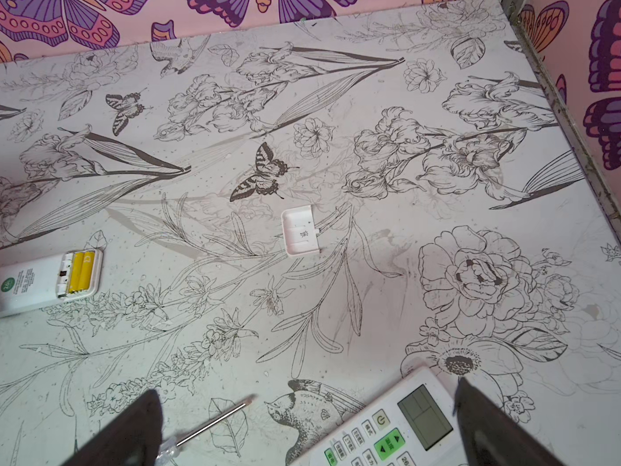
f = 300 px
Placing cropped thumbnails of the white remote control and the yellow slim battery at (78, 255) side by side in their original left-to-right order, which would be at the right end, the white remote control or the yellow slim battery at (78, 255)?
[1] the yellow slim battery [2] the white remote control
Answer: 2
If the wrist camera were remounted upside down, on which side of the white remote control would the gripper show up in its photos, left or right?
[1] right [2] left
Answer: 1
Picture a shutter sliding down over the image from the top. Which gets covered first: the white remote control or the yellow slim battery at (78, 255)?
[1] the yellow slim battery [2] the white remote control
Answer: 1
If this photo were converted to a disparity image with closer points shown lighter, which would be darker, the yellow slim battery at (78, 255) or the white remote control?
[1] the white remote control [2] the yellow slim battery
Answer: 2
